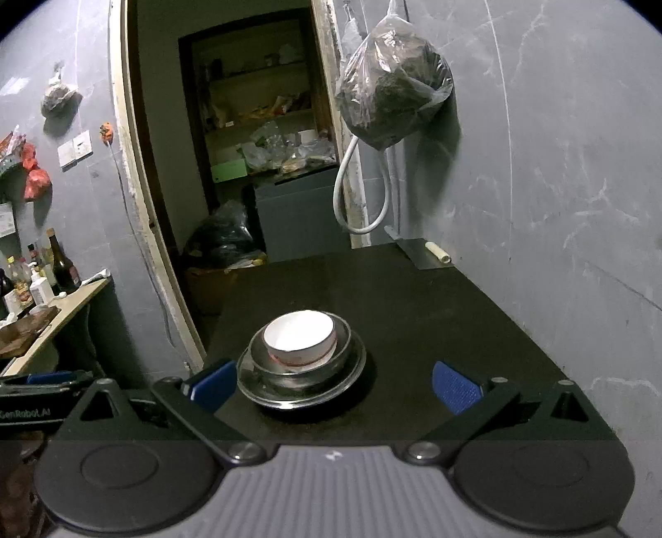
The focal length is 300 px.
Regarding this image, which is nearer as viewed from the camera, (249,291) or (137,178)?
(249,291)

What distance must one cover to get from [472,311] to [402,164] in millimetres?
509

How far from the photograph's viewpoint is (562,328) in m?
0.315

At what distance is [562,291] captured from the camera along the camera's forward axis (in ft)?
1.003

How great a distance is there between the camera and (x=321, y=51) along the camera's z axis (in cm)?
78.4

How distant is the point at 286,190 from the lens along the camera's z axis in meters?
1.301

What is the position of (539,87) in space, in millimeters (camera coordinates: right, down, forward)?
(239, -234, 244)

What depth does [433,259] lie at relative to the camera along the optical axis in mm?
658

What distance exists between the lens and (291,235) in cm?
138.9

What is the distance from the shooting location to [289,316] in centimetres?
39.4

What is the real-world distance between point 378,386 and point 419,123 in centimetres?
48.2

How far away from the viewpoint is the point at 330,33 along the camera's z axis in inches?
28.80

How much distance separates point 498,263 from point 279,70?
6.680 ft

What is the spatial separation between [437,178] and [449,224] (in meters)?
0.104

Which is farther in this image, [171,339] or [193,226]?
[193,226]

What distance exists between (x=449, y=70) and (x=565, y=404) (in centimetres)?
55.5

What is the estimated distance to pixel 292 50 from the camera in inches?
65.33

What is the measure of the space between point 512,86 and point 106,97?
116.8 centimetres

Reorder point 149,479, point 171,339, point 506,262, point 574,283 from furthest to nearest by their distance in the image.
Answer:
point 171,339
point 506,262
point 574,283
point 149,479

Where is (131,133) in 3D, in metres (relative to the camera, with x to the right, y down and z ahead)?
(-0.701, -0.521, 0.781)

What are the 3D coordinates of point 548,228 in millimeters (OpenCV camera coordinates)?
(265, -73, 315)

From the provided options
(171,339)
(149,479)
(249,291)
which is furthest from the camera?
(171,339)

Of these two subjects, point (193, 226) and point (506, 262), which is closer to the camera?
point (506, 262)
